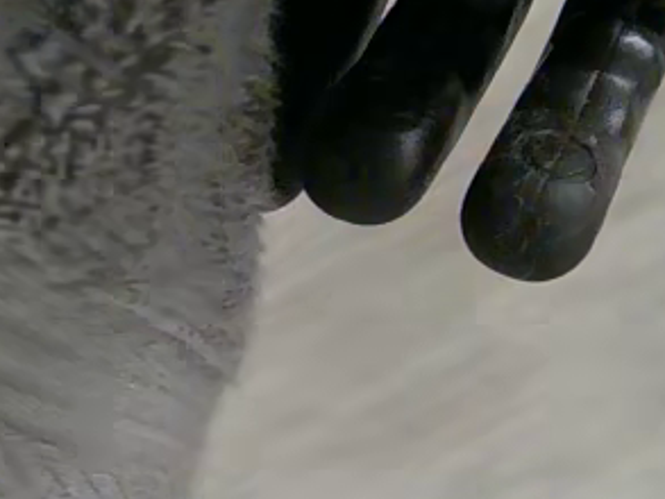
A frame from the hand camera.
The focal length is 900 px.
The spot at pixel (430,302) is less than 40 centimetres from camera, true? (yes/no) no
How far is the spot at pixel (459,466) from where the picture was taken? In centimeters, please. 61.5 centimetres
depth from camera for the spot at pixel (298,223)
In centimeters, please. 68.3 centimetres
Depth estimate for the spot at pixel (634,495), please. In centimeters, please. 58.4 centimetres
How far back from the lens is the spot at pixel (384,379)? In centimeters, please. 64.0 centimetres
